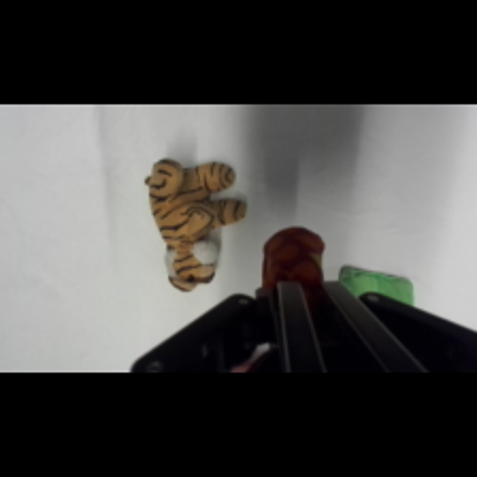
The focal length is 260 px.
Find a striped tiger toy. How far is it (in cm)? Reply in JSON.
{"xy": [190, 220], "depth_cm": 23.9}
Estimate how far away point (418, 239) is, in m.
0.290
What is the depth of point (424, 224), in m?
0.286
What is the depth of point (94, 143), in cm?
29.2
